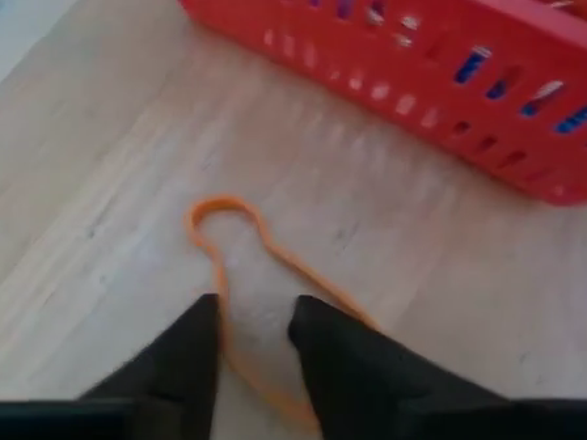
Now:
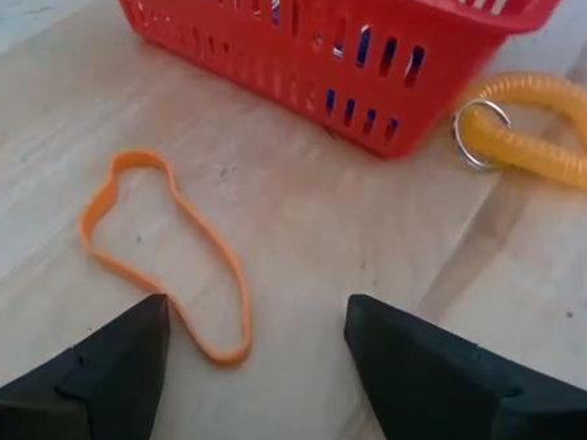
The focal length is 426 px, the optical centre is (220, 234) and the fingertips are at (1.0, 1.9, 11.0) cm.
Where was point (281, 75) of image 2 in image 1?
[413, 100]
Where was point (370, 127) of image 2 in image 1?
[535, 176]
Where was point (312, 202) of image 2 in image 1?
[457, 268]
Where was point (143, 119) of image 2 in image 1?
[225, 156]
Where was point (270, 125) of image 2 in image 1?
[387, 154]
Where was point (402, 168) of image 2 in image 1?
[562, 212]
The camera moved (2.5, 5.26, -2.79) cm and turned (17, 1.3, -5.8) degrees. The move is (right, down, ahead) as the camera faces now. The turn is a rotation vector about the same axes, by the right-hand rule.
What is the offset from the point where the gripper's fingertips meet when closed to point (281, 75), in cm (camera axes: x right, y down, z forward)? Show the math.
Same point in image 1: (413, 100)
Lens distortion: small
With the camera's turn undone = (413, 100) rotated by (-17, -1.3, 5.8) degrees = (400, 249)
Disparity in y = 249 − 75 = 174 px
Pixels from centre = 249 − 234 = 15 px
Depth = (focal length × move down − pixels from centre × move ahead) / disparity = (426 × 5.26 − 15 × (-2.79)) / 174 = (2240.76 − (-41.85)) / 174 = 2282.61 / 174 = 13.1 cm
Right of the camera = (x − centre x) × depth / focal length = (281 − 220) × 13.1 / 426 = 1.9 cm
Down from the camera = (y − centre y) × depth / focal length = (75 − 234) × 13.1 / 426 = -4.9 cm
From the fingertips = (right, down, depth) − fingertips = (1.9, -4.9, 13.1) − (1.0, 1.9, 11.0) = (0.9, -6.8, 2.1) cm
If I closed now, would that point be between the fingertips? no
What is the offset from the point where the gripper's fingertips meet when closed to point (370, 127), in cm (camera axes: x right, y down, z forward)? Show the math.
Same point in image 1: (535, 176)
Lens distortion: small
With the camera's turn undone = (535, 176) rotated by (-17, -1.3, 5.8) degrees = (523, 335)
Disparity in y = 335 − 127 = 208 px
Pixels from centre = 335 − 234 = 101 px
Depth = (focal length × move down − pixels from centre × move ahead) / disparity = (426 × 5.26 − 101 × (-2.79)) / 208 = (2240.76 − (-281.79)) / 208 = 2522.55 / 208 = 12.1 cm
Right of the camera = (x − centre x) × depth / focal length = (370 − 220) × 12.1 / 426 = 4.3 cm
Down from the camera = (y − centre y) × depth / focal length = (127 − 234) × 12.1 / 426 = -3.0 cm
From the fingertips = (right, down, depth) − fingertips = (4.3, -3.0, 12.1) − (1.0, 1.9, 11.0) = (3.3, -4.9, 1.1) cm
If I closed now, would that point be between the fingertips? no
